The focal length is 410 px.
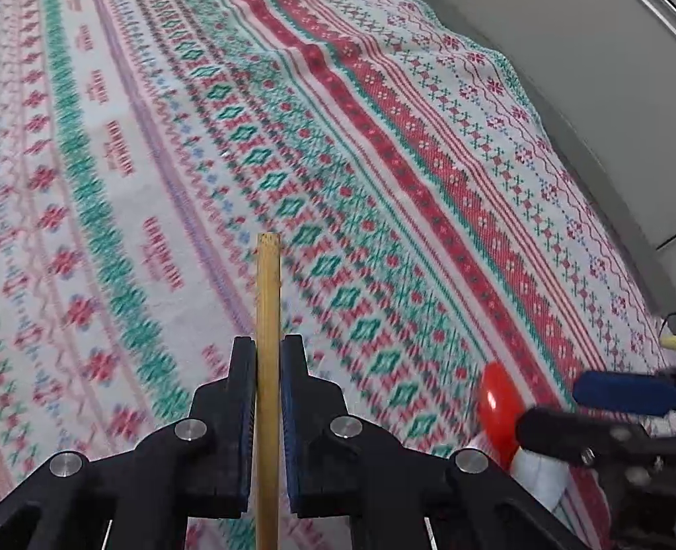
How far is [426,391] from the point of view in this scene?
186 millimetres

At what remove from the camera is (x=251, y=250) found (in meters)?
0.192

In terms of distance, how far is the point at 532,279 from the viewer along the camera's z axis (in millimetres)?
221

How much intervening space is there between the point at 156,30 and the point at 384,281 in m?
0.248

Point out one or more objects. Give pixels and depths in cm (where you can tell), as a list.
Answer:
- chopstick (267, 303)
- patterned tablecloth (348, 78): 24.2 cm

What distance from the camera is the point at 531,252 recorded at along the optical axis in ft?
0.742

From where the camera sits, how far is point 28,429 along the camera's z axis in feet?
0.455

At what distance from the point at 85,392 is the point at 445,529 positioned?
6.33 inches

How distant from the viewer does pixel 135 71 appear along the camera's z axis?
0.734 ft

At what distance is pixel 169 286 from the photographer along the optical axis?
178 millimetres

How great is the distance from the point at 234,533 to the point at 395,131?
23.2 cm

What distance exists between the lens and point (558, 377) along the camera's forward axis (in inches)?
7.98

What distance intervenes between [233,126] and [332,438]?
191 mm

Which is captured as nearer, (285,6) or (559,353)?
(559,353)

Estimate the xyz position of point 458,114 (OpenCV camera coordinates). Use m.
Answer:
(0.085, -0.106, 0.252)

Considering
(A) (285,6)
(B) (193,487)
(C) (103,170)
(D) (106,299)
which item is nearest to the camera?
(B) (193,487)

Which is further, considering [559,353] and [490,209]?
[490,209]

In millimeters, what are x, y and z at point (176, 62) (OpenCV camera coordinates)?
(-105, -143, 230)
